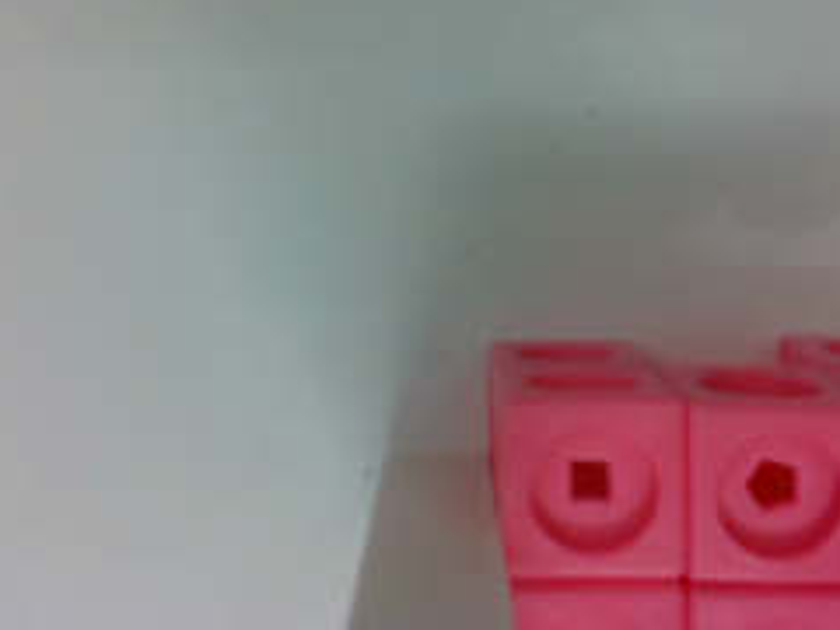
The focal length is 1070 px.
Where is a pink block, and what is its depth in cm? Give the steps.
Location: (778, 435)
Edges: (765, 577), (771, 367)
Span in pixels = sqrt((771 - 765)**2 + (577 - 367)**2) = 210 px
Actual span ~ 2.4 cm
Depth = focal length * actual span / span in pixels = 1070 * 2.4 / 210 = 12.2 cm
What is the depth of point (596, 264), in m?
0.15
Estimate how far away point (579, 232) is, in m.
0.15
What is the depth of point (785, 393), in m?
0.12
